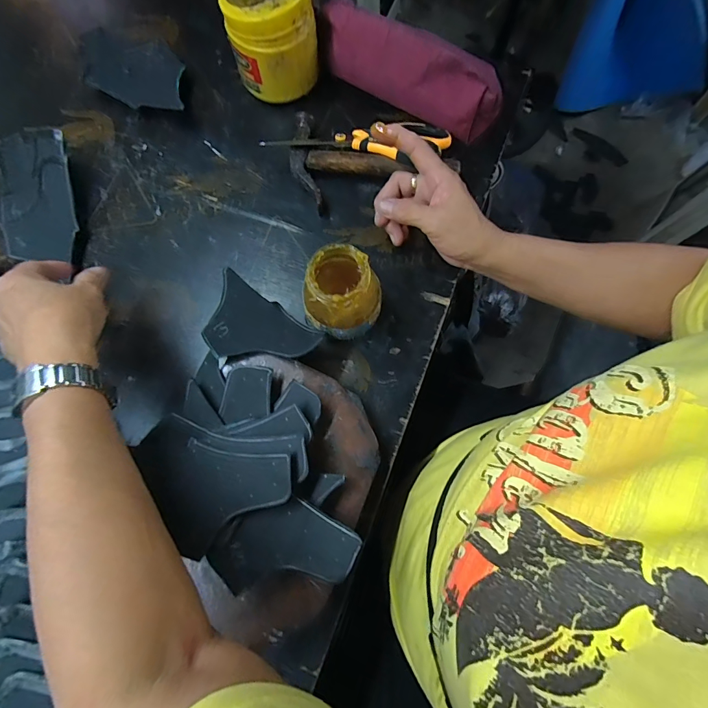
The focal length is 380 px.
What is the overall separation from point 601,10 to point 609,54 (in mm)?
165

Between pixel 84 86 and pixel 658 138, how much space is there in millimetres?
1597

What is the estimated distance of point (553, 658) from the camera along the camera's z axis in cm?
16.0

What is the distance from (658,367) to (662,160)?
1.461m

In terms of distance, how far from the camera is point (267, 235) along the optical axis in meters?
0.414

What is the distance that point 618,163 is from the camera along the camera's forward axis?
4.099ft

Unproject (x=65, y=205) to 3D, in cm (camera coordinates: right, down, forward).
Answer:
(-31.1, -15.9, 40.7)

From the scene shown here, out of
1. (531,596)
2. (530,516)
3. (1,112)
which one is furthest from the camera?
(1,112)

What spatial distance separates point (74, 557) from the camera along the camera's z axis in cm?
19.1

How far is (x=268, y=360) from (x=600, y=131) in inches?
58.39

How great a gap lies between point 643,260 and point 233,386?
38.9 centimetres

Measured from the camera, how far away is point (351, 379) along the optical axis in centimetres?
37.0

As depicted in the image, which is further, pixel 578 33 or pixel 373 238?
pixel 578 33

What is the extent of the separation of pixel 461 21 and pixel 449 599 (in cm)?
181.7

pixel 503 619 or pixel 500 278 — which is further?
pixel 500 278

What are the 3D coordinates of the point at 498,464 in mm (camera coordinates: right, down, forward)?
(113, 87, 297)

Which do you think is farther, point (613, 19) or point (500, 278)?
point (613, 19)

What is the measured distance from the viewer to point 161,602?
0.662 ft

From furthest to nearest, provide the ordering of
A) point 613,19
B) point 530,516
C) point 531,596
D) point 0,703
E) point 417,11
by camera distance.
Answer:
point 417,11 > point 613,19 > point 0,703 > point 530,516 > point 531,596

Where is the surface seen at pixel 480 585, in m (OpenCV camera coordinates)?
(0.069, 0.126, 0.206)

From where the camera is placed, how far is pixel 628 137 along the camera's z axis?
124.3 centimetres

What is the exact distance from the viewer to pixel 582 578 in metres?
0.170

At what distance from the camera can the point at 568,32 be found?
45.36 inches
